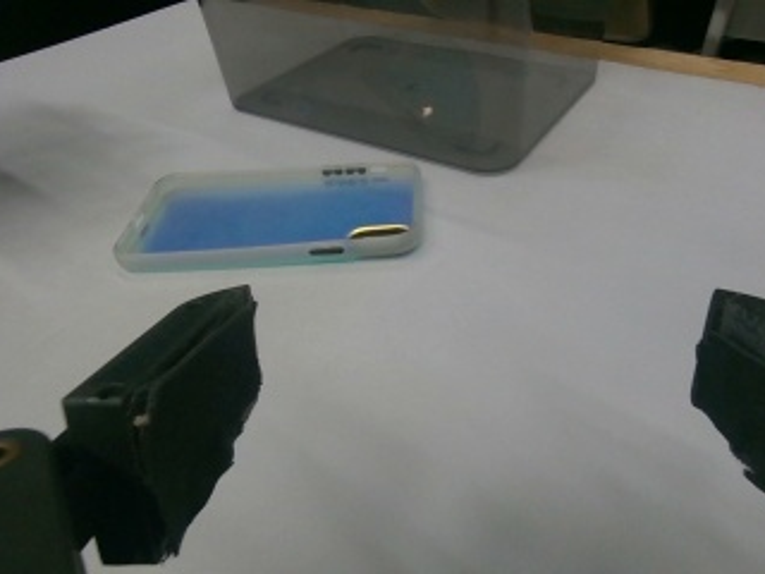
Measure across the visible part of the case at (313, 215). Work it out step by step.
Real size ≈ 15.2 cm
Edge pixels: (131, 224), (420, 210)
Apparent size = √((420 − 131)² + (224 − 210)²) = 289 px
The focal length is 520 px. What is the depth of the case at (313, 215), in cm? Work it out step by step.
Distance from the camera = focal length × real size ÷ apparent size = 520 × 15.2 ÷ 289 = 27.3 cm
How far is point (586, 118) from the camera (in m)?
0.332
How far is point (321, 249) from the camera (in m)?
0.245
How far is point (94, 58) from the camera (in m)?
0.481
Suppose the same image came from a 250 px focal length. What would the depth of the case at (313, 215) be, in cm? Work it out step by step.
Distance from the camera = focal length × real size ÷ apparent size = 250 × 15.2 ÷ 289 = 13.1 cm
